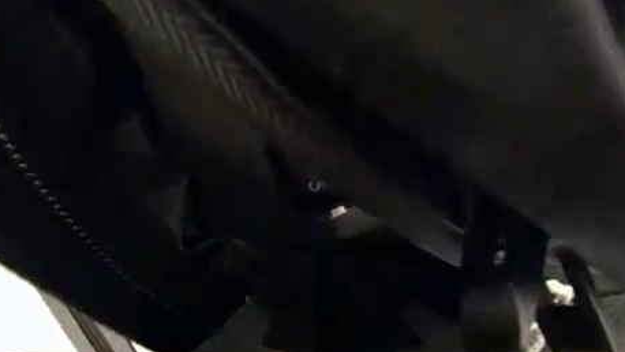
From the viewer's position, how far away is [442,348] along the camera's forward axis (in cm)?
6.0

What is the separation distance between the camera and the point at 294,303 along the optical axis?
0.073 m

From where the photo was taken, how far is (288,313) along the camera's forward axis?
2.71 inches

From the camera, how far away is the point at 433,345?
61 mm

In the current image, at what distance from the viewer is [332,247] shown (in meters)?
0.102

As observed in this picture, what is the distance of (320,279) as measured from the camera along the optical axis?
8.8cm

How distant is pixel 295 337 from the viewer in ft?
0.202

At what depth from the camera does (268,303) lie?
72mm

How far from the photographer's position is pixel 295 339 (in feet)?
0.201
